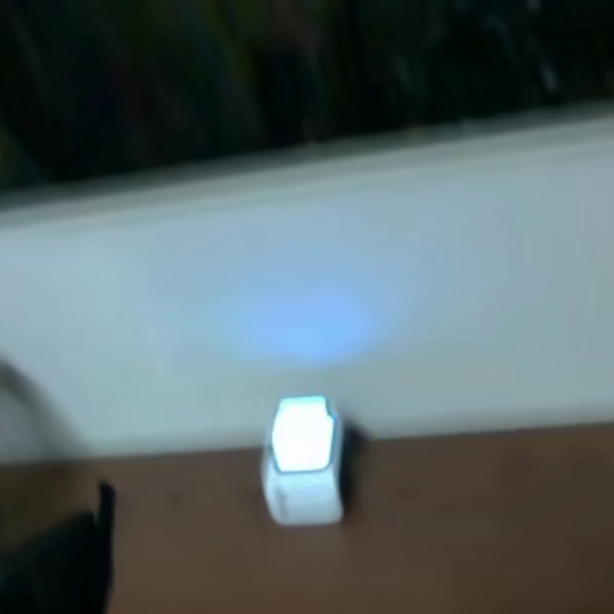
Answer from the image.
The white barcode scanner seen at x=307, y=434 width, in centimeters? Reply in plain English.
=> The physical width of the white barcode scanner seen at x=307, y=434 comes out to 9.6 cm.
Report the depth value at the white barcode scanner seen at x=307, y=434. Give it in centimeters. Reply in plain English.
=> The camera is separated from the white barcode scanner seen at x=307, y=434 by 73.0 cm.
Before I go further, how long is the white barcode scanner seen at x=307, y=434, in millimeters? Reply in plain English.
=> End to end, the white barcode scanner seen at x=307, y=434 spans about 155 mm.
